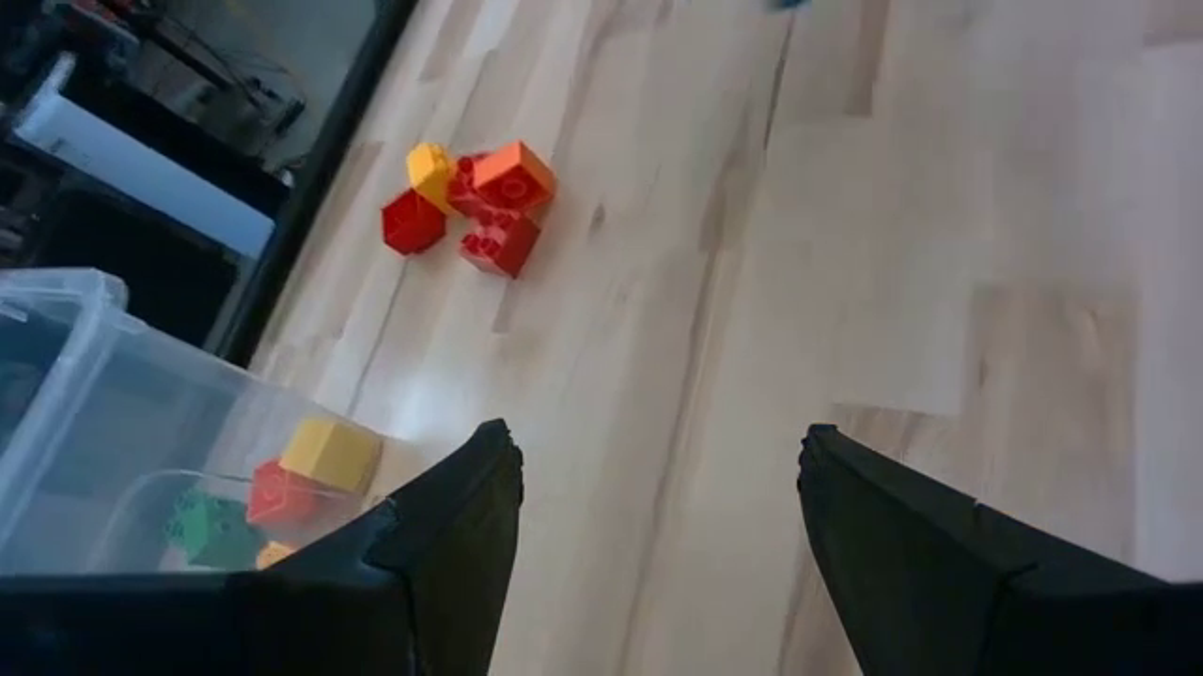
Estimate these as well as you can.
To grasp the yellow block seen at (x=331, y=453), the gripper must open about four centimetres.
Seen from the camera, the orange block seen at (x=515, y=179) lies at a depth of thirty-three centimetres.
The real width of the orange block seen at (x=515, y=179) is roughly four centimetres.
